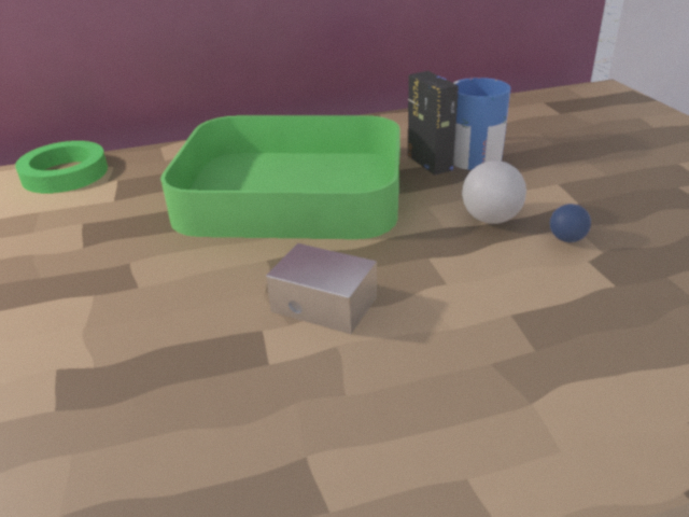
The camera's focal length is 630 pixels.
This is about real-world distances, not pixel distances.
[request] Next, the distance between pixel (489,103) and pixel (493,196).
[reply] 15.9 centimetres
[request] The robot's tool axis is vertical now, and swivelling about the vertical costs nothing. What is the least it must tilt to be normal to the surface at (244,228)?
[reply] 90°
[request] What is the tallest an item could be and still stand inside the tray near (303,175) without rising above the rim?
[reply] 5.1 centimetres
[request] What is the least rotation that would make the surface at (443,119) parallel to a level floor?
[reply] 90°
